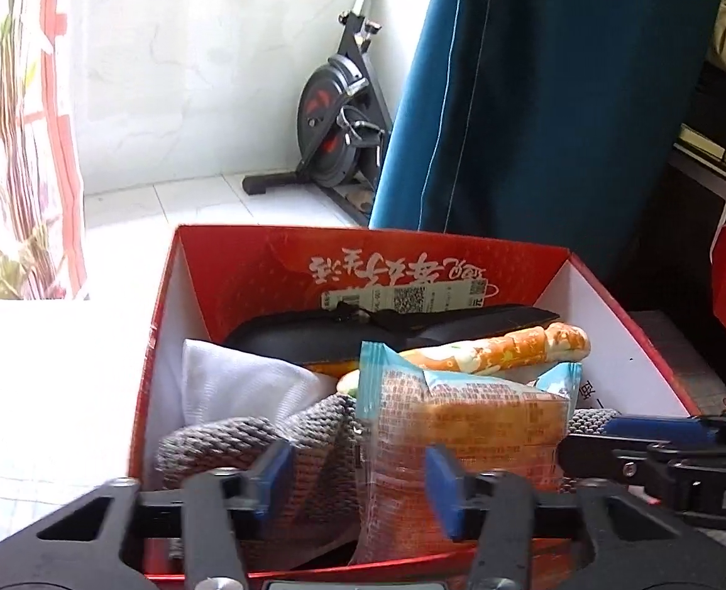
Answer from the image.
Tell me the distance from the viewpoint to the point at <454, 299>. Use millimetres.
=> 360 millimetres
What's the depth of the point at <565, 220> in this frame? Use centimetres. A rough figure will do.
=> 47 centimetres
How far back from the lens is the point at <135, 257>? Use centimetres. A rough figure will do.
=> 135 centimetres
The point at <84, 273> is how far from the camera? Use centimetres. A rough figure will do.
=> 88 centimetres
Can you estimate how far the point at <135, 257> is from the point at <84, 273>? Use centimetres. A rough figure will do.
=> 49 centimetres
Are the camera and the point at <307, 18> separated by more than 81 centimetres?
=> yes
